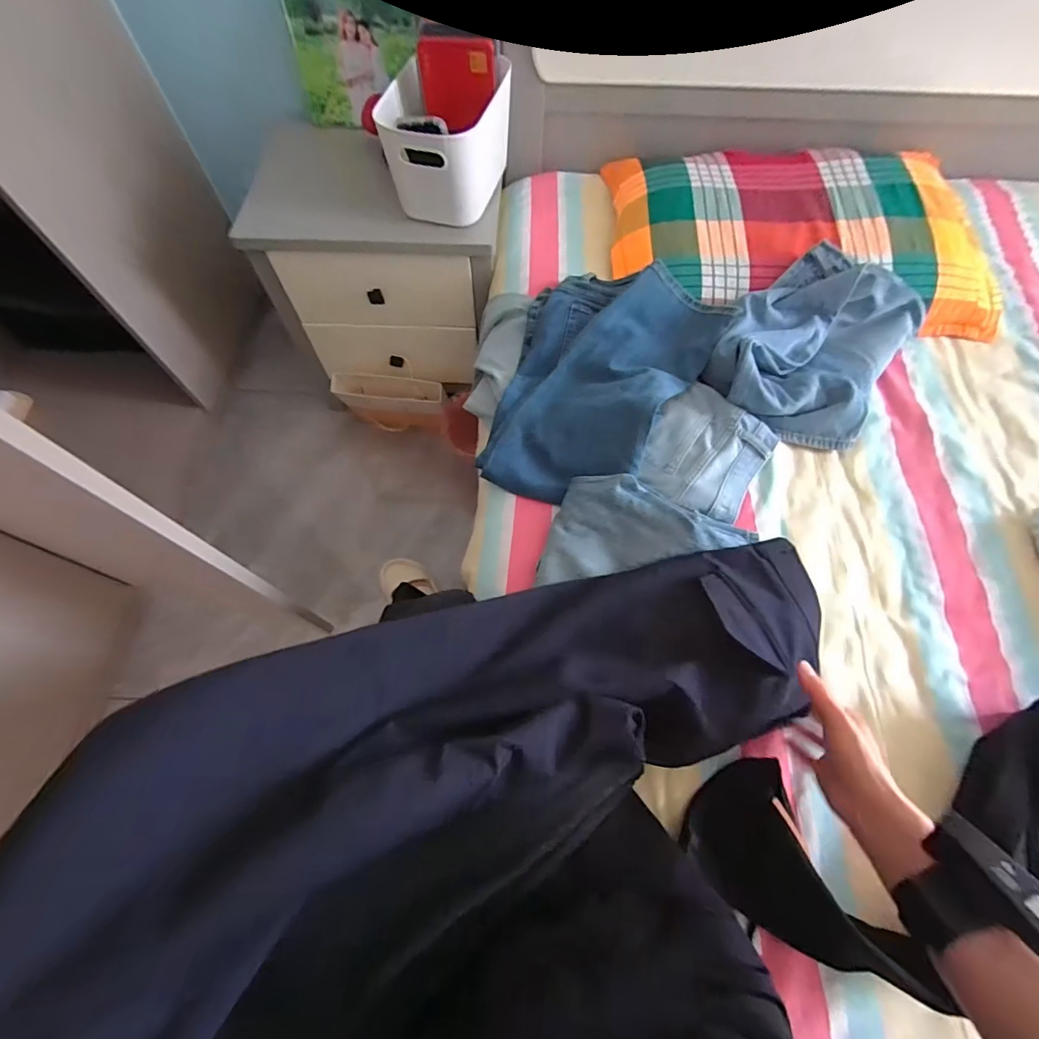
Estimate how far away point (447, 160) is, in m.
0.732
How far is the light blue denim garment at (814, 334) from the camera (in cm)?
71.7
